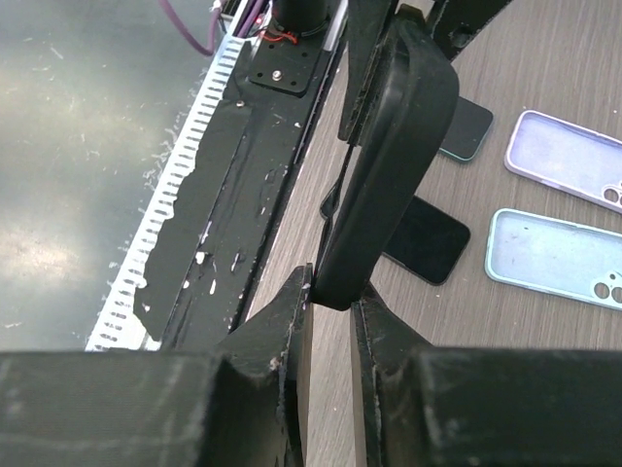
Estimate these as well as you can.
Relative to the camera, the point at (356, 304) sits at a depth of 4.4 in.
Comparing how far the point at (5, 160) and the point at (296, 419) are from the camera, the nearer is the point at (296, 419).
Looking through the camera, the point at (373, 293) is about 4.7 in away.
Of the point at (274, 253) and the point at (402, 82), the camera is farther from the point at (274, 253).
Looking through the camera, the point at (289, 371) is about 2.8 in away.
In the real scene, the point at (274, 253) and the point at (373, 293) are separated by 12.5 in, point to point.
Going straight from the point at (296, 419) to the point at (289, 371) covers 0.6 in.
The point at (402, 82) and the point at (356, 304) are 2.2 in apart.
